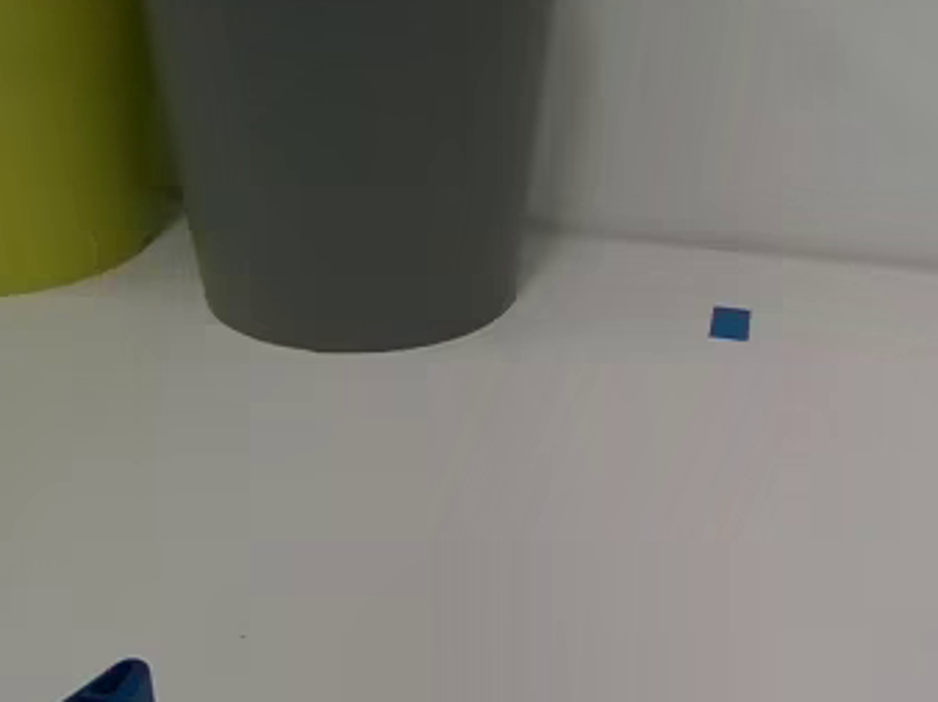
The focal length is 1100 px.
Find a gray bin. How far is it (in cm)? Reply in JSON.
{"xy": [351, 51], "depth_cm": 42.7}
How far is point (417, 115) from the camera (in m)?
0.448
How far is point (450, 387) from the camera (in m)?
0.471
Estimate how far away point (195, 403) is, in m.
0.448
